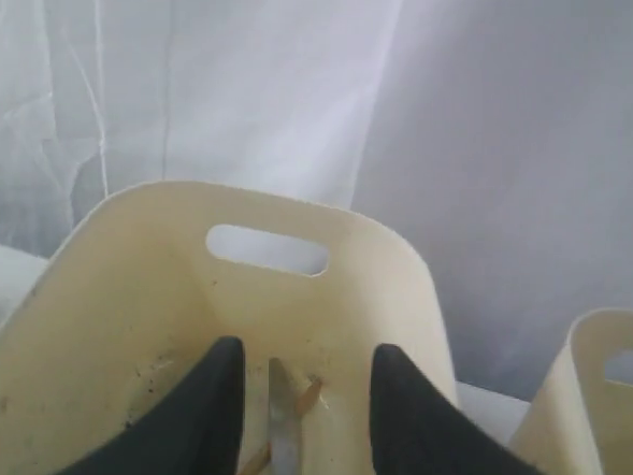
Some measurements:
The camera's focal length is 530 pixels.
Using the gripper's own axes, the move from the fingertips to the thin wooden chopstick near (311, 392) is 3 millimetres to the right, 159 millimetres down and 206 millimetres forward.
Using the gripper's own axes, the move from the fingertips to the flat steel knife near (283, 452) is 16 millimetres to the left, 174 millimetres down and 166 millimetres forward.
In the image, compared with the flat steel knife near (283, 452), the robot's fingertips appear higher.
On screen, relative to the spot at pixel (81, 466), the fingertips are higher.
